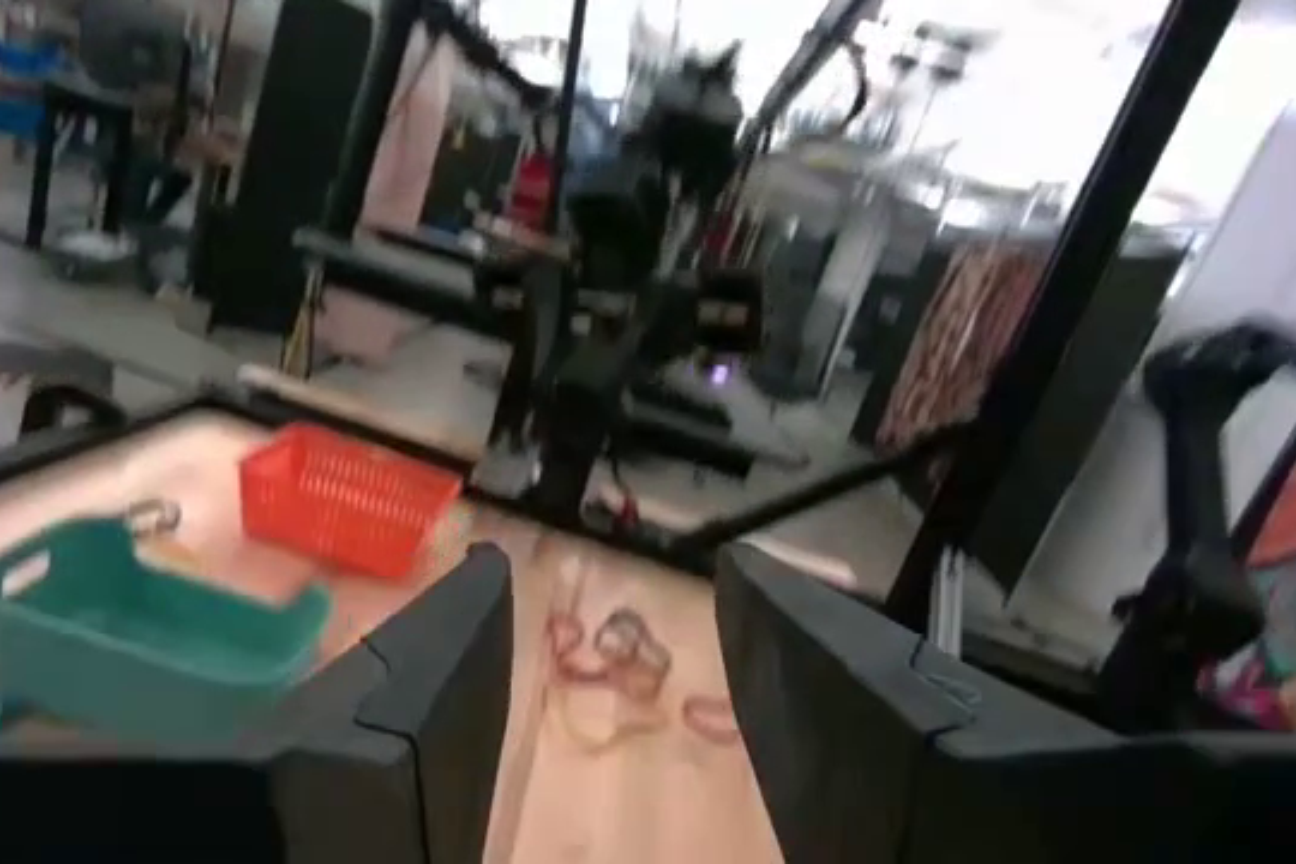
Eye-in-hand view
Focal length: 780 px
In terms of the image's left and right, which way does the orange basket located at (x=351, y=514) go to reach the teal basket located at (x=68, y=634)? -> left
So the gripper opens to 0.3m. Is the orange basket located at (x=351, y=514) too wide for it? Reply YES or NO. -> NO
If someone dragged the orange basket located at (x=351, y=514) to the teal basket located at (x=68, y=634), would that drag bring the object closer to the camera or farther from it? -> closer
